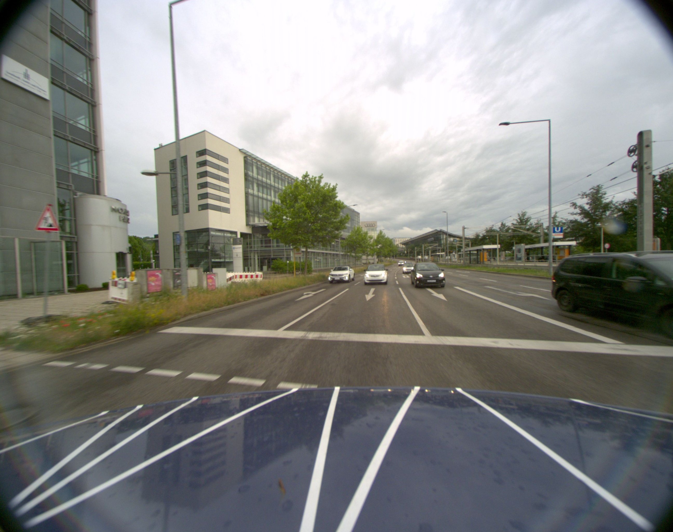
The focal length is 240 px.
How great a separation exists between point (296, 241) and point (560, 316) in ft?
65.7

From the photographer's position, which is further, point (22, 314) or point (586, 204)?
point (586, 204)

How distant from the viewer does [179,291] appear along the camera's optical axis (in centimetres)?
858

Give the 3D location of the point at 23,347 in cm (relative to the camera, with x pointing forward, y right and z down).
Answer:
(473, -629, 158)

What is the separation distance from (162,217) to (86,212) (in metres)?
30.1

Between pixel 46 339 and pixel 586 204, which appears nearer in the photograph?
pixel 46 339

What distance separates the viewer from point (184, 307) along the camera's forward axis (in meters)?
7.88

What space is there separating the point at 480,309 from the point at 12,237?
2332 cm

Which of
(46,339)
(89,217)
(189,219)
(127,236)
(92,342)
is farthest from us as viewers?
(189,219)

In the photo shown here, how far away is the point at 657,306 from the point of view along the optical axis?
14.9ft

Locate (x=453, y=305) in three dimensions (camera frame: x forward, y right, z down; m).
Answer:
(9.00, 4.40, 1.40)

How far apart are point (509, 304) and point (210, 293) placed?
39.8 ft

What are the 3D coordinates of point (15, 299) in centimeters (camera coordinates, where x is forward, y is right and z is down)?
(1274, -1740, 168)

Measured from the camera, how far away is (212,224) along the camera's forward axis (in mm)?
38350

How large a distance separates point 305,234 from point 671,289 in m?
22.9

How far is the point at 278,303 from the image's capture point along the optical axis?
35.0 feet

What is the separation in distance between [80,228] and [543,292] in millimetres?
28768

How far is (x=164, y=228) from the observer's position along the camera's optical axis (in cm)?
4275

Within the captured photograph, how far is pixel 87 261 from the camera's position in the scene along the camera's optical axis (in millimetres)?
16888

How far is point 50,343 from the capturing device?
16.5 feet

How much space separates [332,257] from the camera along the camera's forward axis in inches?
2517

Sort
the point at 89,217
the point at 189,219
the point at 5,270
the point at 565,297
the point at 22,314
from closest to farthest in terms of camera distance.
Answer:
the point at 565,297
the point at 22,314
the point at 5,270
the point at 89,217
the point at 189,219

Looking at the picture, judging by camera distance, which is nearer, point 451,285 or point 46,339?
point 46,339
